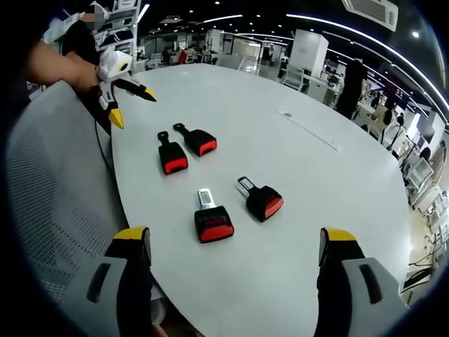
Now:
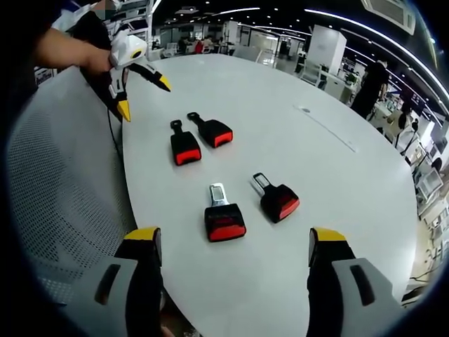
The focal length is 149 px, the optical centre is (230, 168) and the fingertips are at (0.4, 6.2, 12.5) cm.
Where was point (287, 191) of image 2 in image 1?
[270, 191]
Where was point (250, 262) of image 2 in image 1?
[241, 260]
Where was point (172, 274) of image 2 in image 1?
[168, 276]
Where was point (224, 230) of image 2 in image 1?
[214, 231]
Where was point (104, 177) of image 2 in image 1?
[96, 188]
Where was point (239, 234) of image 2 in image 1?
[228, 234]
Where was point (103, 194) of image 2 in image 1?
[96, 204]
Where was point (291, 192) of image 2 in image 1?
[274, 192]
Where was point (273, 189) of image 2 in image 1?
[257, 191]
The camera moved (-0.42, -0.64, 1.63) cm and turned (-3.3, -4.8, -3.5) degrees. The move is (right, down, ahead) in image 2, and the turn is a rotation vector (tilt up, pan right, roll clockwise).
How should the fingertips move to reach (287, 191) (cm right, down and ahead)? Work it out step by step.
Match in image 1: (270, 191)
Lens distortion: small
Without the rotation = (270, 191) rotated by (3.3, 4.8, 3.5) degrees = (282, 186)
Disparity in x = 282 - 287 = -5 px, too small to triangulate
Depth by eye ~ 22.5 cm
Right of the camera ~ 9.2 cm
Down from the camera ~ 3.7 cm
Offset = (right, down, depth) - fingertips = (9.2, 3.7, 22.5) - (0.4, 6.2, 12.5) = (8.8, -2.5, 10.0) cm
Is that point where the fingertips would close? no
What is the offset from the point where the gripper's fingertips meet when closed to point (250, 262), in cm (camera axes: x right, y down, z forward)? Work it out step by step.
Match in image 1: (241, 260)
Lens distortion: too large to triangulate
Depth by eye ~ 16.8 cm
Right of the camera ~ 2.7 cm
Down from the camera ~ 12.5 cm
Offset = (right, down, depth) - fingertips = (2.7, 12.5, 16.8) - (0.4, 6.2, 12.5) = (2.3, 6.3, 4.3) cm
Is that point where the fingertips would close? no
